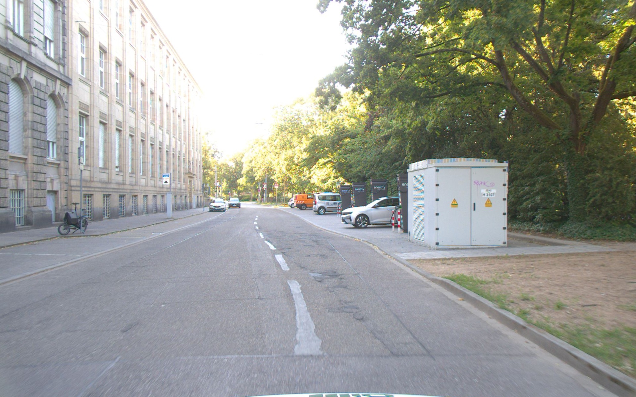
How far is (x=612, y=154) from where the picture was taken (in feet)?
60.0

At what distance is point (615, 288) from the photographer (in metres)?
7.97

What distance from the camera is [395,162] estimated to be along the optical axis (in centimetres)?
3849

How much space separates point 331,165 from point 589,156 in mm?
44126

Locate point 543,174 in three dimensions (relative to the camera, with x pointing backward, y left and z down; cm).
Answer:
(-2004, -826, -75)

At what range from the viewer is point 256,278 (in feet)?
32.7

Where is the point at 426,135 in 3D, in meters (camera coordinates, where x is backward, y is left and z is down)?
(-29.90, -5.78, -3.18)

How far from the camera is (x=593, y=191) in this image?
1710 cm

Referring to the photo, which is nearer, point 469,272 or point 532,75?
point 469,272

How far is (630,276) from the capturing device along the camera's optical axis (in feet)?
28.8

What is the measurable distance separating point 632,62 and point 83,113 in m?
25.9

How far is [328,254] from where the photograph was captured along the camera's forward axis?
1411cm

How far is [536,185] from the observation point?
19.3 meters

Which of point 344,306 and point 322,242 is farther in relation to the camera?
point 322,242

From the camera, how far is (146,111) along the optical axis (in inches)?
1695

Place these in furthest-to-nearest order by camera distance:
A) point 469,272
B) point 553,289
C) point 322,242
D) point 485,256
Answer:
point 322,242
point 485,256
point 469,272
point 553,289

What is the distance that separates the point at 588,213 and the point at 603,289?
10.8 meters

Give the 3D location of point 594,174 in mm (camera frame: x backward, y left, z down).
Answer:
(-16500, -8382, -612)

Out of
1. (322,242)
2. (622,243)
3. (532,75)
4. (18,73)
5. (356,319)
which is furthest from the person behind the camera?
(18,73)

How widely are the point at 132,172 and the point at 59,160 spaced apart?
13541mm

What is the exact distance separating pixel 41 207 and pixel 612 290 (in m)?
22.8

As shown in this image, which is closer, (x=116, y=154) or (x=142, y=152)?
(x=116, y=154)

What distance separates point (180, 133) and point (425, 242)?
47668 millimetres
